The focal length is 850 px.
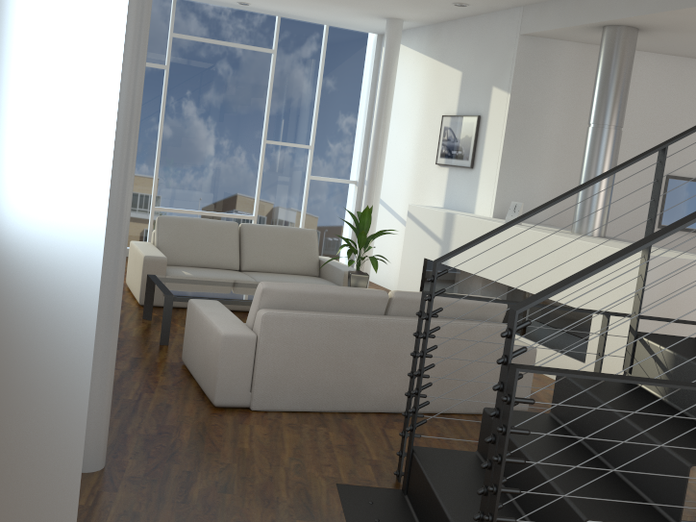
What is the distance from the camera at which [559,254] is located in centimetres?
519

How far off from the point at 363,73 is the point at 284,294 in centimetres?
515

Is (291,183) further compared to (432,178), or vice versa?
(291,183)

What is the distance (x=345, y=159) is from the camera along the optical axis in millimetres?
8564

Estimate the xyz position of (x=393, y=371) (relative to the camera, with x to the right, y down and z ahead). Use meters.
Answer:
(0.21, 0.51, 3.97)

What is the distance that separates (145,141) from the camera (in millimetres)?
7765

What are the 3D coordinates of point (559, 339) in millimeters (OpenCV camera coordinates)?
(1255, 467, 5149)

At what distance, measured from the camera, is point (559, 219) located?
6502 mm

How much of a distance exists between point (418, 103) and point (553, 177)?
1.68 m

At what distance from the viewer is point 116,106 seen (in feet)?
2.66

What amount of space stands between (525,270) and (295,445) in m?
2.58

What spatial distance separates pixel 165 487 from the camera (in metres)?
2.81

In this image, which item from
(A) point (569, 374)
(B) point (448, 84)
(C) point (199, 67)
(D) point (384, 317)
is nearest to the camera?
(A) point (569, 374)

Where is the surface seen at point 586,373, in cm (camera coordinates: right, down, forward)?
(57, 27, 209)

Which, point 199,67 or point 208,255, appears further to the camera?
point 199,67

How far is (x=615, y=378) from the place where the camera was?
208 cm

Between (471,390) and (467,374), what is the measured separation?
86 mm

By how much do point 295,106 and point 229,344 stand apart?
16.3 ft

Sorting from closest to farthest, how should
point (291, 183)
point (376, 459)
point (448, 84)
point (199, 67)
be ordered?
point (376, 459), point (448, 84), point (199, 67), point (291, 183)

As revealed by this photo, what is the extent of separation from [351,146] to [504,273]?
327 cm

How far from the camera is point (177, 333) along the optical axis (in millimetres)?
5033

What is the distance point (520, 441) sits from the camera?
274 centimetres
